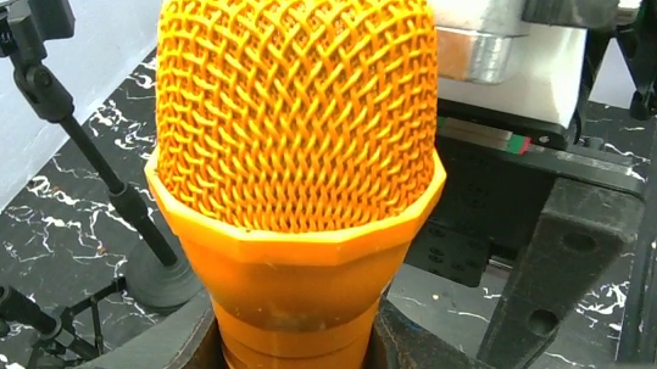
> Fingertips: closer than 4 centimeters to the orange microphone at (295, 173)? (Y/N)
N
